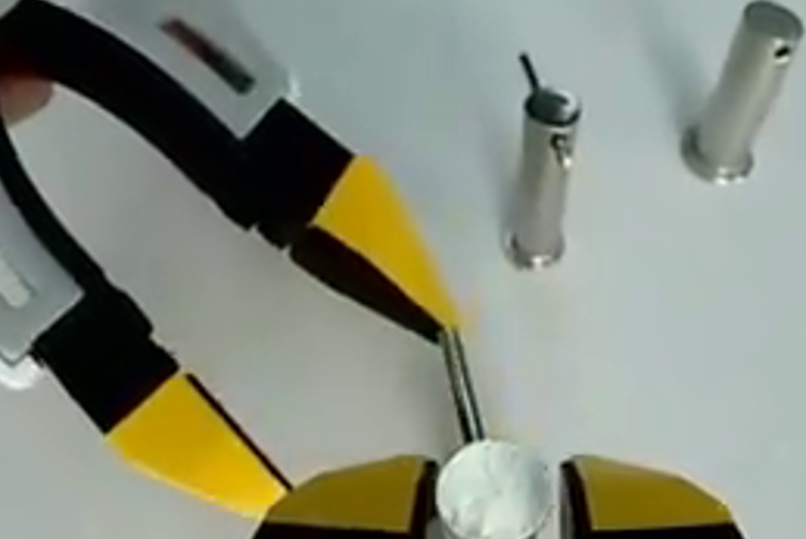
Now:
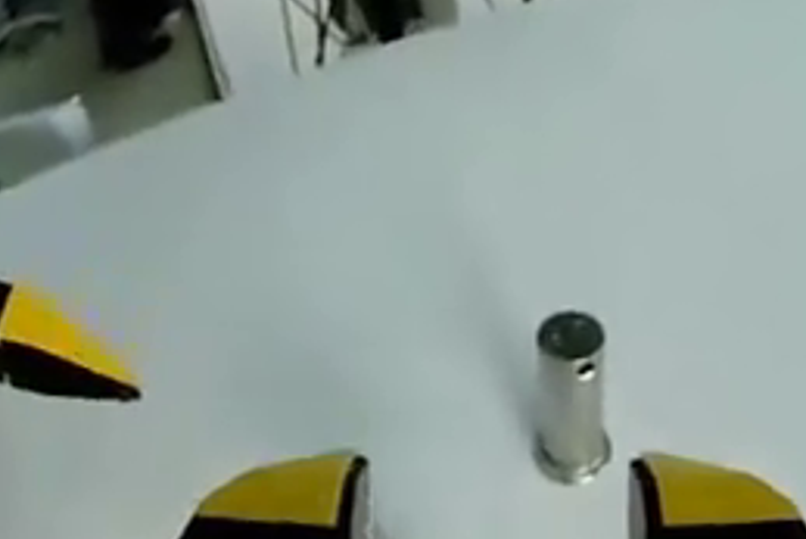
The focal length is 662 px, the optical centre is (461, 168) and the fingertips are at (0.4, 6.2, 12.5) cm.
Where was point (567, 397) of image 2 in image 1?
[748, 82]
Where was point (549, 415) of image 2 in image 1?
[712, 108]
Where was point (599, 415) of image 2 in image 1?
[760, 120]
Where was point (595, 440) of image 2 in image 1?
[743, 150]
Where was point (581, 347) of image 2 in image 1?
[781, 29]
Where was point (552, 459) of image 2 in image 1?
[701, 155]
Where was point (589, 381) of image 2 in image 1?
[779, 67]
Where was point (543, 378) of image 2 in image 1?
[731, 57]
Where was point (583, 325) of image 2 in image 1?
[781, 16]
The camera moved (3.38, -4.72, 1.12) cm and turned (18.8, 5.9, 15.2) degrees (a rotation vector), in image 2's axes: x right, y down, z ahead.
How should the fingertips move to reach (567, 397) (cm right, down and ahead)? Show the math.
Same point in image 1: (748, 82)
Lens distortion: too large to triangulate
Depth: about 17.9 cm
Right of the camera: about 3.0 cm
Down from the camera: about 6.5 cm
Offset = (right, down, depth) - fingertips = (3.0, 6.5, 17.9) - (0.4, 6.2, 12.5) = (2.6, 0.3, 5.4) cm
Would the fingertips close on that exact spot? no
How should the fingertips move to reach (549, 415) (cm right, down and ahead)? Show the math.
Same point in image 1: (712, 108)
Lens distortion: too large to triangulate
Depth: about 19.1 cm
Right of the camera: about 2.7 cm
Down from the camera: about 7.5 cm
Offset = (right, down, depth) - fingertips = (2.7, 7.5, 19.1) - (0.4, 6.2, 12.5) = (2.3, 1.3, 6.6) cm
Would the fingertips close on that exact spot? no
